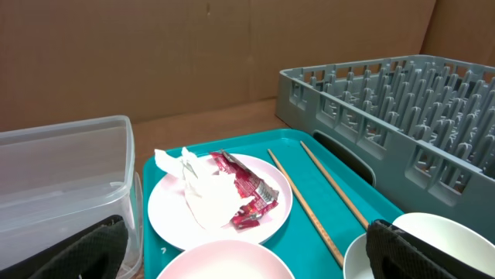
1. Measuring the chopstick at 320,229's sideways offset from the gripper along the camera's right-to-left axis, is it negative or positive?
negative
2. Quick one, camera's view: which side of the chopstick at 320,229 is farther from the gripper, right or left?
right
